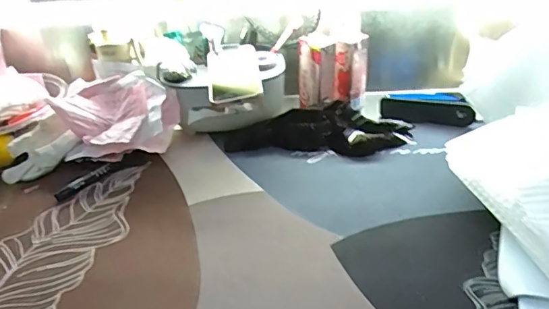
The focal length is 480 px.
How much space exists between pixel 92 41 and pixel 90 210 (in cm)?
33.5

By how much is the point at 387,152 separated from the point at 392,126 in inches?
2.08

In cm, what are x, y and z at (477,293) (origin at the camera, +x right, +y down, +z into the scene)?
(21.9, 15.0, 51.8)

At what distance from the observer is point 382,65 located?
98.2 centimetres

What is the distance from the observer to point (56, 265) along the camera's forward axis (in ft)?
1.926

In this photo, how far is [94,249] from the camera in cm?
60.6

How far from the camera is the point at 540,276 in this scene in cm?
50.8

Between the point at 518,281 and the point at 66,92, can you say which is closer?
the point at 518,281

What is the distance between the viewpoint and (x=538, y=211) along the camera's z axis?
1.623ft

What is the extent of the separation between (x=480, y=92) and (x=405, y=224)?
0.291 metres

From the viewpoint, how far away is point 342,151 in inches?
31.05

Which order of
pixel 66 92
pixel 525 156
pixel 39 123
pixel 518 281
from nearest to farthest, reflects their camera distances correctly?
pixel 518 281, pixel 525 156, pixel 39 123, pixel 66 92

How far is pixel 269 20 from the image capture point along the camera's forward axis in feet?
3.091

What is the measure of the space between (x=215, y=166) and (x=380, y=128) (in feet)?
0.897

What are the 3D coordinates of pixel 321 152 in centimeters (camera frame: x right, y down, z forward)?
(7.4, -0.3, 76.3)

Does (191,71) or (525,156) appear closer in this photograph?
(525,156)

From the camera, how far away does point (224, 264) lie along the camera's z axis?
0.569 metres

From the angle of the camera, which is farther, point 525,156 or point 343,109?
point 343,109

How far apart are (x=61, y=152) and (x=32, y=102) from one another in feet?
0.445

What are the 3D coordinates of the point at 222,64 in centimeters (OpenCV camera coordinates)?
(-9.1, -15.9, 85.0)

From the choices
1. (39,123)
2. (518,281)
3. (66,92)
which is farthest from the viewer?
(66,92)

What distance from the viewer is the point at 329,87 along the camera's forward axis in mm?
852

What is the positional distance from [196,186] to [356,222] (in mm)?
235
